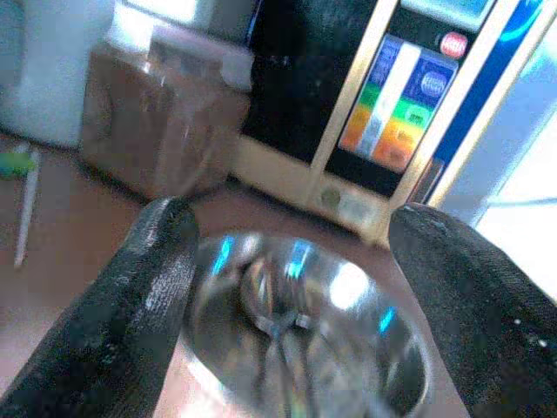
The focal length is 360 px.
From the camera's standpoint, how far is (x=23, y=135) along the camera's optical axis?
1.053 feet

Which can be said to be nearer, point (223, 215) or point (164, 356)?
point (164, 356)

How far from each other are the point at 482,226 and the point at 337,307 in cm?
33.0

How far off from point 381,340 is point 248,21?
296 millimetres

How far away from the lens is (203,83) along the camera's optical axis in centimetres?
27.2

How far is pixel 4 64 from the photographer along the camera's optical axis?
11.82 inches

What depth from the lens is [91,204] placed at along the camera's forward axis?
0.276m

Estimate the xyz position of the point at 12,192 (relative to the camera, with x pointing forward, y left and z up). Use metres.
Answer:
(0.252, 0.195, 0.013)

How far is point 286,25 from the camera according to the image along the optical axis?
1.058ft

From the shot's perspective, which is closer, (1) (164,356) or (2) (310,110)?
(1) (164,356)

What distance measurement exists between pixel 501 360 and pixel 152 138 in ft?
0.883

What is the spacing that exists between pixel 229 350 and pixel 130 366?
14.4 centimetres

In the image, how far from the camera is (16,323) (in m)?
0.172

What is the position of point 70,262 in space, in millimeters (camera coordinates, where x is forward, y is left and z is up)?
(218, 132, -33)

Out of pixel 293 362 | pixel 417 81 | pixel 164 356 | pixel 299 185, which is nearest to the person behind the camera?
pixel 164 356

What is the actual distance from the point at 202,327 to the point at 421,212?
150 mm

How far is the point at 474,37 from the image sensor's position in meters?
0.284

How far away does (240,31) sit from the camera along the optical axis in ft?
1.053

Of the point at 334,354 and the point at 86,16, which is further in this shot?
the point at 86,16

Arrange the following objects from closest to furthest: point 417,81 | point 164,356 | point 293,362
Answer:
point 164,356 → point 293,362 → point 417,81

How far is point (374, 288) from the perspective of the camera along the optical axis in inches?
9.91

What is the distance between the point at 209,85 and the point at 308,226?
0.174 meters

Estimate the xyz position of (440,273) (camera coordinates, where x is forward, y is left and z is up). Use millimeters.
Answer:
(79, -37, -14)
